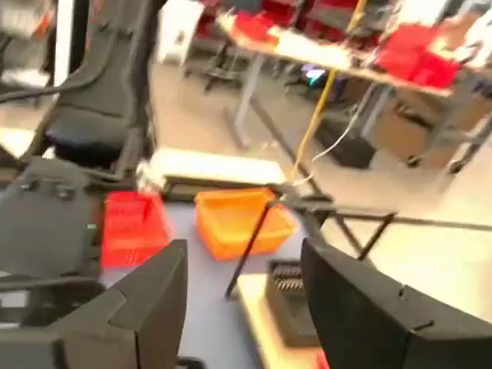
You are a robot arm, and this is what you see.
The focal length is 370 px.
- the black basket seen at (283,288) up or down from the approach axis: Down.
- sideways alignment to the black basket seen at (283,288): Right by 9cm.
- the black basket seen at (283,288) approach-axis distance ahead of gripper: 30cm.
